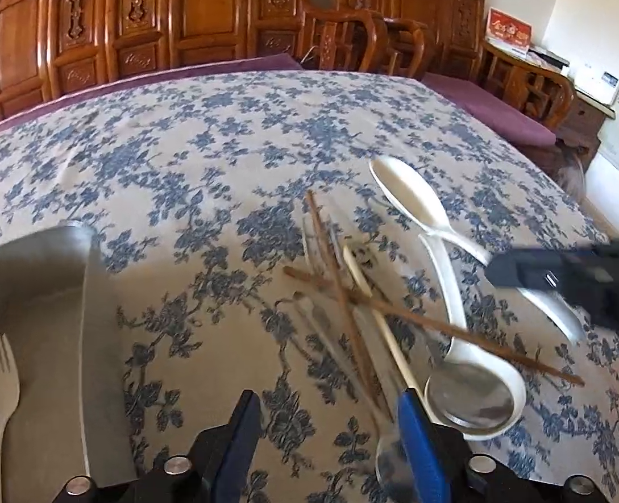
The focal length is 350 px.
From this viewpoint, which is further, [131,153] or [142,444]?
[131,153]

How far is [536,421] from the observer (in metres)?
0.161

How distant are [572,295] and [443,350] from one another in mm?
105

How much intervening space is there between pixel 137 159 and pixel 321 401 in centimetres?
30.0

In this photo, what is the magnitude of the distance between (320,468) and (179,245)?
0.174 meters

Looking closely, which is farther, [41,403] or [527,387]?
[527,387]

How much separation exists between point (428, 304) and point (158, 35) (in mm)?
1219

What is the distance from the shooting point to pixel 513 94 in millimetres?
1141

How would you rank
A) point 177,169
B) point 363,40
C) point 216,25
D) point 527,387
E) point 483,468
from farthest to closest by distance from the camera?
point 216,25 > point 363,40 > point 177,169 > point 527,387 > point 483,468

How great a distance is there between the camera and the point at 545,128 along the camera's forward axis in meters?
0.969

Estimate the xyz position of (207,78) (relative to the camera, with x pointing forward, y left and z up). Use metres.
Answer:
(0.543, 0.179, 0.309)

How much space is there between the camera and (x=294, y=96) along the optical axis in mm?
486

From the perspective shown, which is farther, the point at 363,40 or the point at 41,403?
the point at 363,40

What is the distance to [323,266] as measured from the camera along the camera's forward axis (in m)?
0.236

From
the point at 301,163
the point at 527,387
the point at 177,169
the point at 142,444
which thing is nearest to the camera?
the point at 142,444

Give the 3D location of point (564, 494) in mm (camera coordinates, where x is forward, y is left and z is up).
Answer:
(50, -60, -54)

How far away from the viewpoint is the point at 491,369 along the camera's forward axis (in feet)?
0.556

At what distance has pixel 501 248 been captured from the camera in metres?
0.277

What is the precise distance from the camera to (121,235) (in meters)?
0.243

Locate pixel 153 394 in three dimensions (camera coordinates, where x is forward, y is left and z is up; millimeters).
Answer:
(158, 83, -71)

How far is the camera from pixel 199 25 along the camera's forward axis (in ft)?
3.188

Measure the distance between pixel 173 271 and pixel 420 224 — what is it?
0.518 feet

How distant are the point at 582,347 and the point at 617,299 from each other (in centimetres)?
17.5
